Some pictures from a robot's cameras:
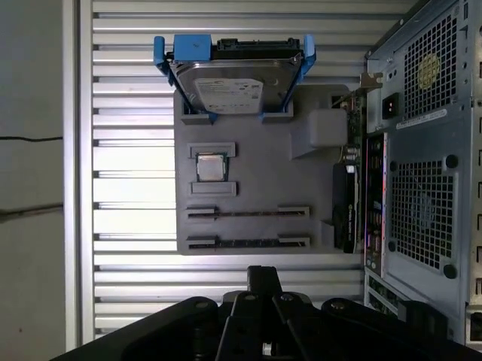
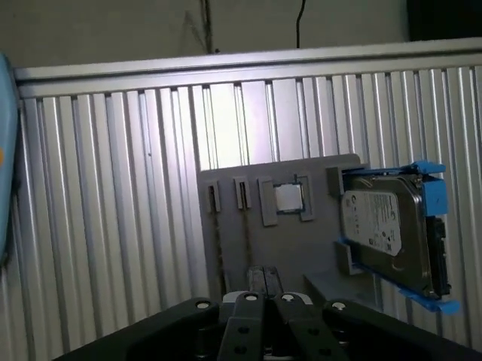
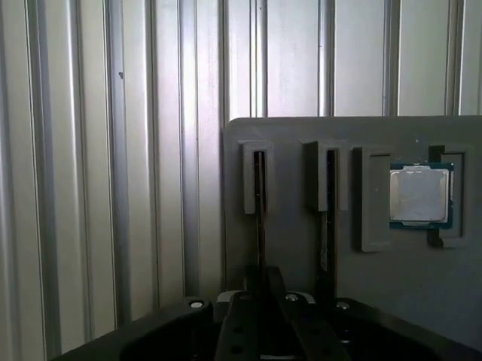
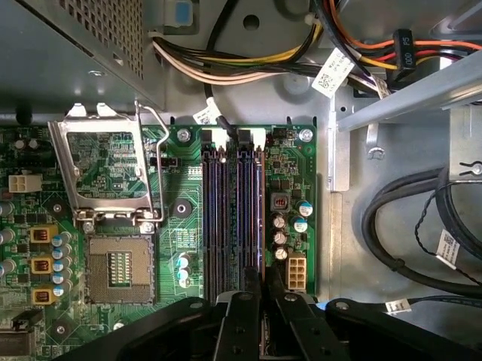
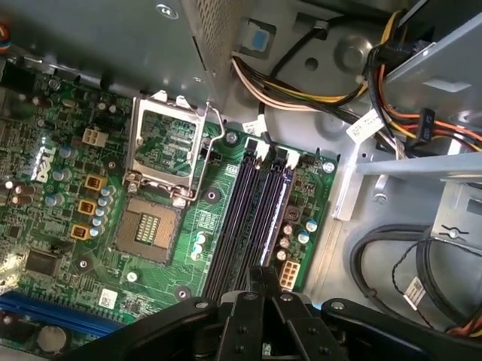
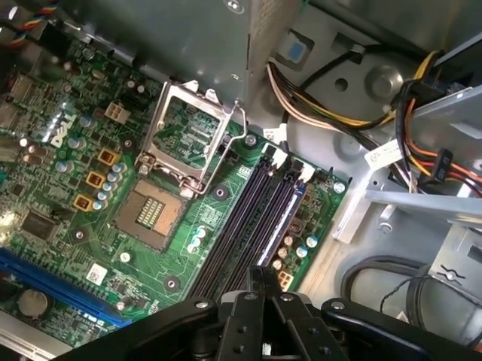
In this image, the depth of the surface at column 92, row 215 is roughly 21.4 cm.
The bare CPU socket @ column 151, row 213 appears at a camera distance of 21.4 cm.
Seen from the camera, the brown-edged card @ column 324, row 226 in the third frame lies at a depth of 15.4 cm.
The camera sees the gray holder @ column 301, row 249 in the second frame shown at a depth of 36.9 cm.
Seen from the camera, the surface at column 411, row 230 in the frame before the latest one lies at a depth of 21.5 cm.
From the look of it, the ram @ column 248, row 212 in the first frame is 36.1 cm from the camera.
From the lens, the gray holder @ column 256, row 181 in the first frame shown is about 36.2 cm away.
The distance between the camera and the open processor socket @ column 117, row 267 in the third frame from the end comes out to 17.9 cm.
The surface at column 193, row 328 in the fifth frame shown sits 9.8 cm from the camera.
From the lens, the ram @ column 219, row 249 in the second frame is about 36.3 cm away.
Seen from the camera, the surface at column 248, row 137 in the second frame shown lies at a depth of 37.1 cm.
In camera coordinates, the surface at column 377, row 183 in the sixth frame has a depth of 22.1 cm.
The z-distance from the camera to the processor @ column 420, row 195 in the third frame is 16.2 cm.
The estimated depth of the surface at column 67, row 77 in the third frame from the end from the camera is 11.3 cm.
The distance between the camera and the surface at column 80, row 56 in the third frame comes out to 16.0 cm.
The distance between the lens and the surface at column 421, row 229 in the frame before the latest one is 21.3 cm.
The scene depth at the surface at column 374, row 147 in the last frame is 21.1 cm.
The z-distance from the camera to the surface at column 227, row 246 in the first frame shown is 35.4 cm.
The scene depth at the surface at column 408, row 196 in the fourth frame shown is 19.4 cm.
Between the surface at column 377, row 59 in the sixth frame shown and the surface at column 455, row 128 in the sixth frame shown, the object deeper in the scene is the surface at column 377, row 59 in the sixth frame shown.
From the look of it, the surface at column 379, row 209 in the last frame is 23.0 cm from the camera.
